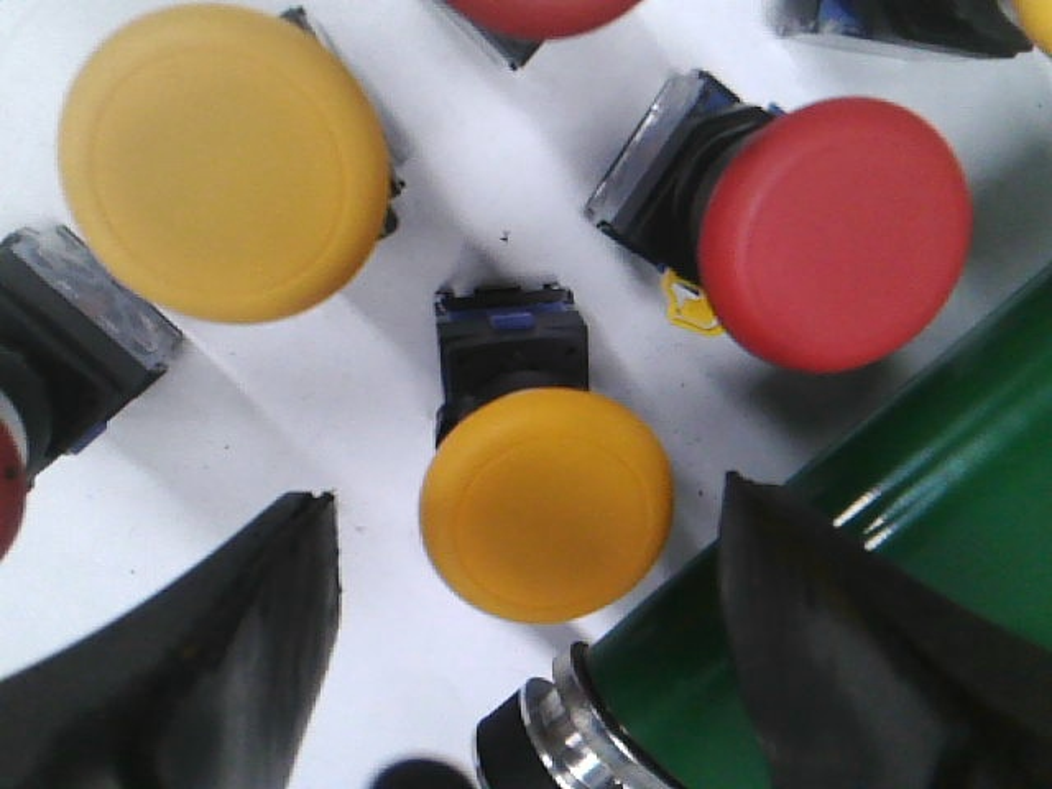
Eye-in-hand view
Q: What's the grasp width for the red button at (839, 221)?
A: The red button at (839, 221): about 3.7 cm.
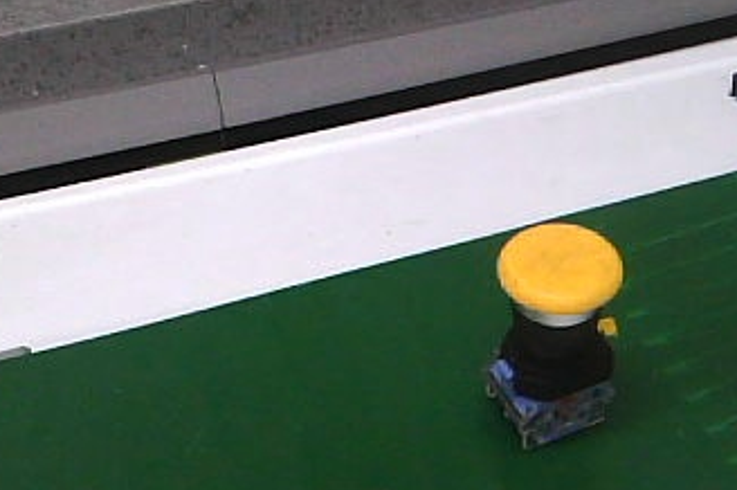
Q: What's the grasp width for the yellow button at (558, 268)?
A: The yellow button at (558, 268): about 3.6 cm.
